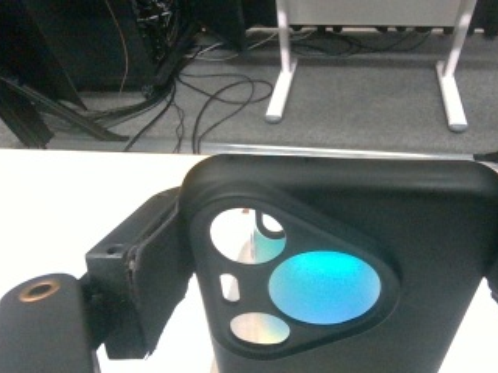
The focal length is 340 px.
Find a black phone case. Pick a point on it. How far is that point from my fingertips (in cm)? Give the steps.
Where the fingertips would meet: at (326, 205), depth: about 11.2 cm
Black phone case: at (344, 272), depth: about 8.2 cm
Ahead = object depth - fingertip depth = 8.2 - 11.2 = -3.0 cm
Right of the fingertips: about 0.2 cm
Down from the fingertips: about 1.5 cm
Total distance = sqrt(ahead^2 + right^2 + down^2) = sqrt((-3.0)^2 + 0.2^2 + 1.5^2) = 3.4 cm
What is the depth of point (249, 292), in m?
0.086
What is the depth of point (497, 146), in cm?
130.8
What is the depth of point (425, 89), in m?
1.560
